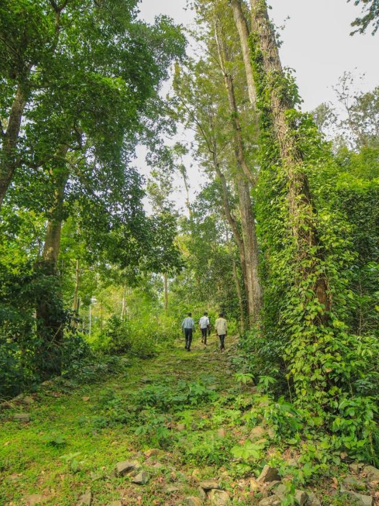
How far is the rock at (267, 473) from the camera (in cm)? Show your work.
Edges: (257, 479), (279, 479)
Actual size ≈ 24.8 cm
Size in the image = 279 − 257 = 22 px
Focal length ≈ 270 px
Depth = focal length × actual size ÷ size in the image = 270 × 24.8 ÷ 22 = 304.4 cm
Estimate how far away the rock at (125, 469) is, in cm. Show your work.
Edges: (114, 471), (139, 463)
Actual size ≈ 32.1 cm
Size in the image = √((139 − 114)² + (471 − 463)²) = 26 px
Depth = focal length × actual size ÷ size in the image = 270 × 32.1 ÷ 26 = 333.3 cm
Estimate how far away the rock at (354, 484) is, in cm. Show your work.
Edges: (341, 481), (367, 486)
Actual size ≈ 28.6 cm
Size in the image = √((367 − 341)² + (486 − 481)²) = 26 px
Depth = focal length × actual size ÷ size in the image = 270 × 28.6 ÷ 26 = 297.0 cm
